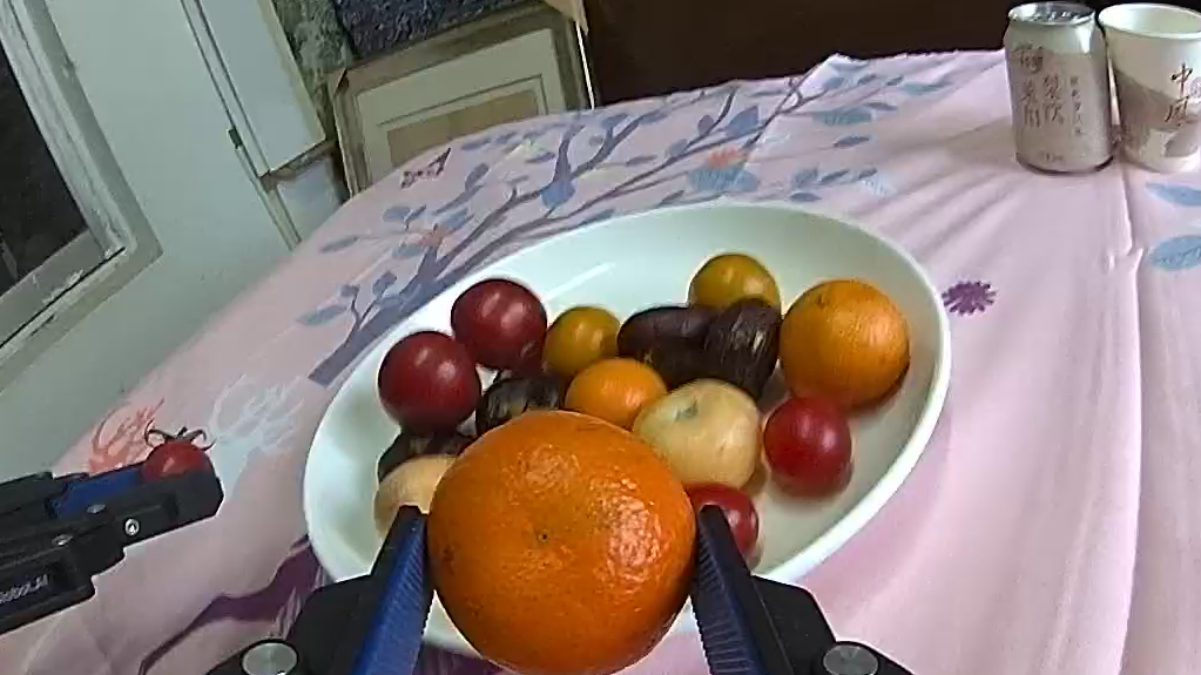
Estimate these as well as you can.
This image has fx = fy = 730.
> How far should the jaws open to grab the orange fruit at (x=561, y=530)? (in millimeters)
44
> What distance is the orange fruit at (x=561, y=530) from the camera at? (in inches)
4.3
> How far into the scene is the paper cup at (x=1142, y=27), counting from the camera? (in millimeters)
282
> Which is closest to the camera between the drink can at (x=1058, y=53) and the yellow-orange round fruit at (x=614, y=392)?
yellow-orange round fruit
